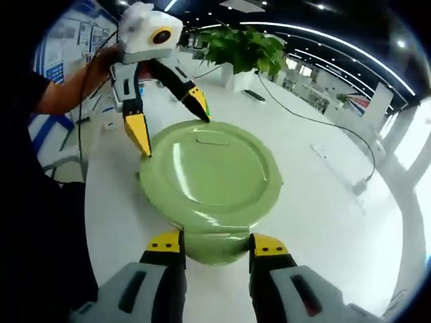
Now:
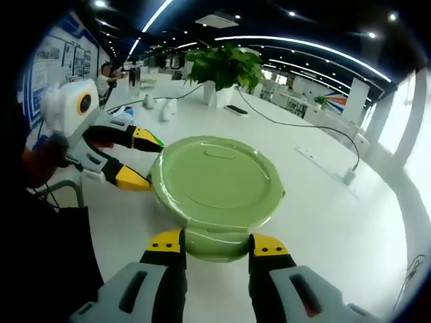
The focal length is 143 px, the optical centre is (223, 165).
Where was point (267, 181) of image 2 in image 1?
[267, 184]
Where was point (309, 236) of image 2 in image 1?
[305, 246]
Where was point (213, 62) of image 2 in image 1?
[232, 44]
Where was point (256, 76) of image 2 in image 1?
[278, 63]
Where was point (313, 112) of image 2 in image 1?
[334, 109]
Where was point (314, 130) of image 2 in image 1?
[333, 128]
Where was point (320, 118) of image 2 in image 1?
[340, 117]
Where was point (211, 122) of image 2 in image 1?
[224, 106]
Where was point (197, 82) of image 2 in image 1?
[215, 63]
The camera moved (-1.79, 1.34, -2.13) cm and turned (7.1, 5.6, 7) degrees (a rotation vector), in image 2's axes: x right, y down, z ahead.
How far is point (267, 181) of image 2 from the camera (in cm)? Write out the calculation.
Same point in image 1: (267, 184)
Lens distortion: small
With the camera's turn undone = (267, 184) rotated by (-7.1, -5.6, -7) degrees = (256, 197)
Disparity in y = 197 − 181 = 16 px
Pixels from centre = 197 − 165 = 32 px
Depth = (focal length × move down − pixels from centre × move ahead) ÷ disparity = (143 × 1.34 − 32 × (-2.13)) ÷ 16 = (191.62 − (-68.16)) ÷ 16 = 259.78 ÷ 16 = 16.2 cm
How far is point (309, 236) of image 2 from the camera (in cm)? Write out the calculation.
Same point in image 1: (305, 246)
Lens distortion: too large to triangulate
Depth by eye ≈ 19.2 cm
